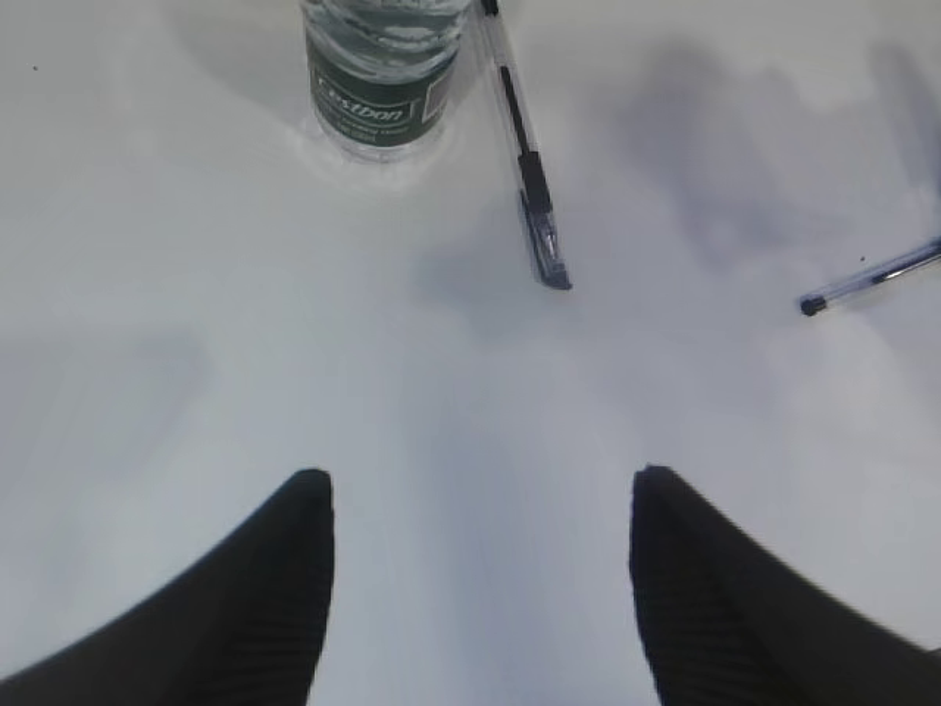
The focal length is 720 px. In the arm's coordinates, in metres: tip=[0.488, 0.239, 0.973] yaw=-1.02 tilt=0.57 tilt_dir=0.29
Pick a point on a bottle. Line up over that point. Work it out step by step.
Bottle: pixel (380, 55)
Where the gripper would land: (401, 484)
Error right in the picture ~ -0.017 m
Error up in the picture ~ 0.146 m
Picture right, in the arm's axes = (cos(yaw), sin(yaw)) = (cos(-1.02), sin(-1.02)) = (0.523, -0.852)
Picture up, in the arm's axes = (-sin(yaw), cos(yaw)) = (0.852, 0.523)
Move = error right * picture right + error up * picture up = -0.017 * (0.523, -0.852) + 0.146 * (0.852, 0.523) = (0.116, 0.091) m
Goal = tip + move = (0.488, 0.239) + (0.116, 0.091) = (0.604, 0.330) m
Length of the move = sqrt(0.116**2 + 0.091**2) = 0.147 m
Lined up already (within 0.02 m)? 0.147 >= 0.02, so no
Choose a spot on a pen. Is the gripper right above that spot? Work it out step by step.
Pen: pixel (534, 191)
Where the gripper would land: (401, 484)
Error right in the picture ~ 0.059 m
Error up in the picture ~ 0.135 m
Picture right, in the arm's axes = (cos(yaw), sin(yaw)) = (cos(-1.02), sin(-1.02)) = (0.523, -0.852)
Picture up, in the arm's axes = (-sin(yaw), cos(yaw)) = (0.852, 0.523)
Move = error right * picture right + error up * picture up = 0.059 * (0.523, -0.852) + 0.135 * (0.852, 0.523) = (0.146, 0.020) m
Goal = tip + move = (0.488, 0.239) + (0.146, 0.020) = (0.634, 0.259) m
Length of the move = sqrt(0.146**2 + 0.020**2) = 0.147 m
Lined up (within 0.02 m)? 0.147 >= 0.02, so no
